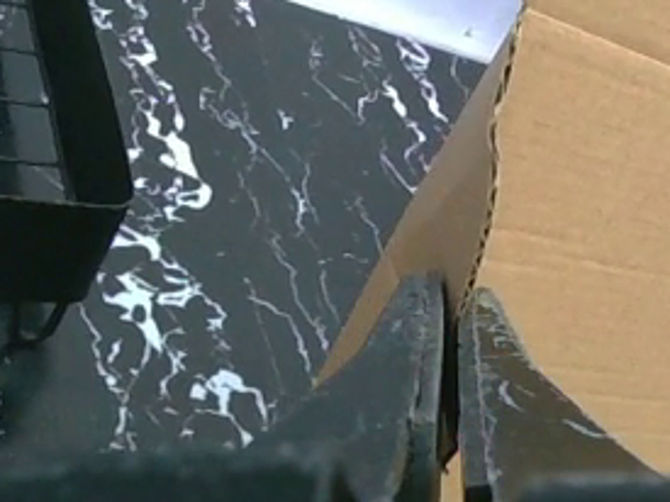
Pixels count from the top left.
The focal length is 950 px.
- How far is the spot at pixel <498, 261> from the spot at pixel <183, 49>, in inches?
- 15.1 inches
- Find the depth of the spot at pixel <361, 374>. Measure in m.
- 0.102 meters
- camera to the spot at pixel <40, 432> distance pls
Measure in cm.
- 34.5 centimeters
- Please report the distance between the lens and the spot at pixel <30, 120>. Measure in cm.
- 44.7 centimeters
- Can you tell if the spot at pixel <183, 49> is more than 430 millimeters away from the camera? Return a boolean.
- true
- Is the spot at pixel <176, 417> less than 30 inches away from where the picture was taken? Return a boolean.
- true
